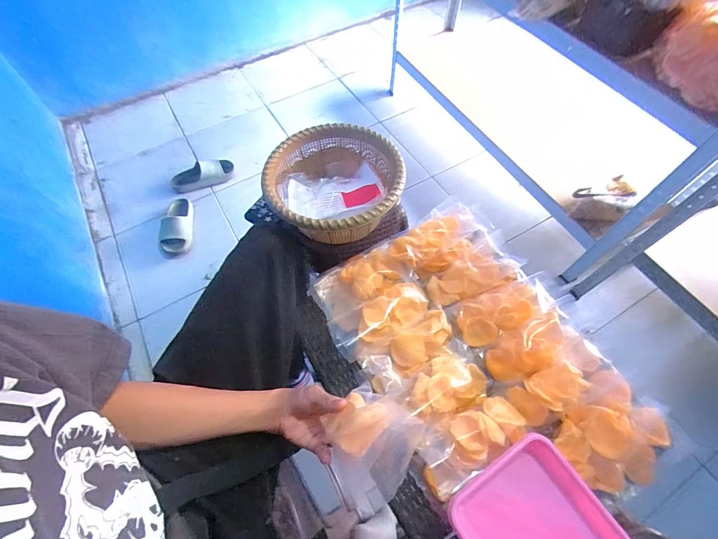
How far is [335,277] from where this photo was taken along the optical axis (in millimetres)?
659

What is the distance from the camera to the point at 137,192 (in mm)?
1425

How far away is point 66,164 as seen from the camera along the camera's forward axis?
4.865 feet

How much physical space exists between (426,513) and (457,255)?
1.405ft

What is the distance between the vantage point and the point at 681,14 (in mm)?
686

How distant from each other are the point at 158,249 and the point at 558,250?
148.5 centimetres

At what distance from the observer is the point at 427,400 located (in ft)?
1.710

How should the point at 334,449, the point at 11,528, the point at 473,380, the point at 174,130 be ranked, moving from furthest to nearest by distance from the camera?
1. the point at 174,130
2. the point at 334,449
3. the point at 473,380
4. the point at 11,528

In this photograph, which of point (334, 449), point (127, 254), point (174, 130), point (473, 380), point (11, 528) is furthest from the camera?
point (174, 130)

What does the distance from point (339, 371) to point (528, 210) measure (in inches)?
42.94

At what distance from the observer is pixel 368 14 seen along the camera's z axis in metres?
1.976

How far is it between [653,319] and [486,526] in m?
1.047

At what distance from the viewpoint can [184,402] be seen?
42.9cm

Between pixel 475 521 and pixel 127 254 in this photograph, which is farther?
pixel 127 254

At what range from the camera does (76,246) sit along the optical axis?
3.892 ft

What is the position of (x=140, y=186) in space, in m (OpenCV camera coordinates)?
(-0.914, -0.346, 1.443)

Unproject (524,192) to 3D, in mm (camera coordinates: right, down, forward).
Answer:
(661, -309, 1376)

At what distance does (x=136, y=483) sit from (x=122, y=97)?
1.989 m

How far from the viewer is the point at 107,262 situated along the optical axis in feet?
4.237

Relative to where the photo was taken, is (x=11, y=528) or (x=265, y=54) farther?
(x=265, y=54)

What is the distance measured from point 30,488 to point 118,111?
6.556 ft

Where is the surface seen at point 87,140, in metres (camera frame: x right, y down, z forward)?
(-1.289, -0.614, 1.635)

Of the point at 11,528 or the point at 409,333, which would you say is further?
the point at 409,333
